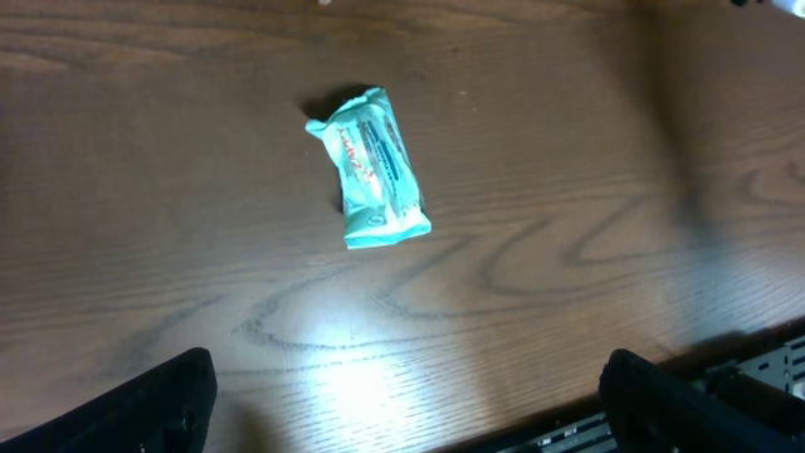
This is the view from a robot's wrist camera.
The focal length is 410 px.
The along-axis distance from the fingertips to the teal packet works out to 222mm.
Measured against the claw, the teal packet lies left.
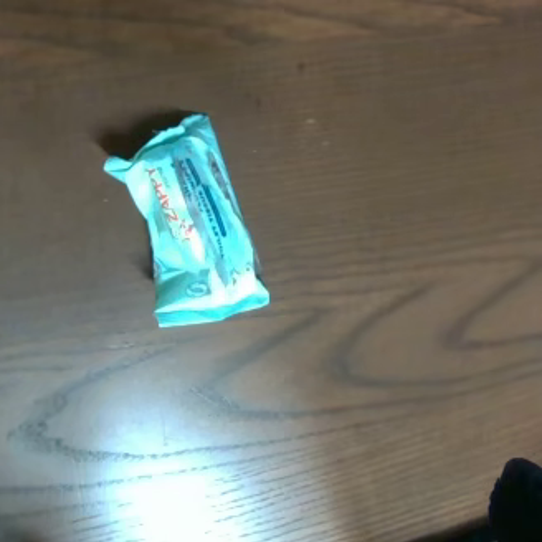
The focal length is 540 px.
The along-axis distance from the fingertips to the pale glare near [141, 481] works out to 197mm.
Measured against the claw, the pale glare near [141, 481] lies left.
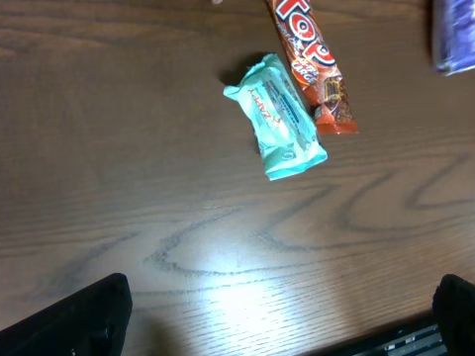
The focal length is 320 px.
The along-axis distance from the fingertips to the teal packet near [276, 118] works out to 229mm.
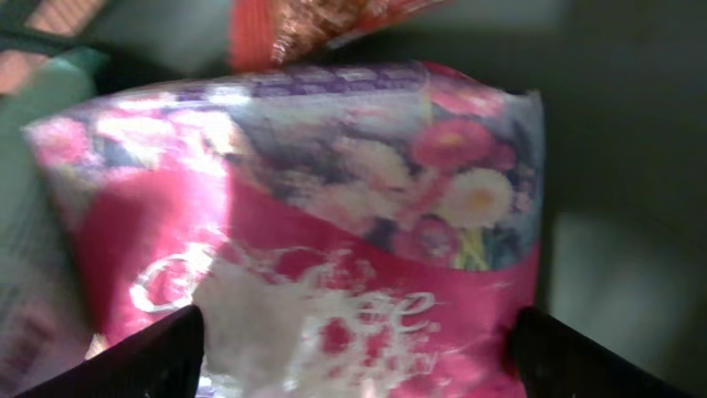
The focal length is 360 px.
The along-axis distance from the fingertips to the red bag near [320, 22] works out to 40mm.
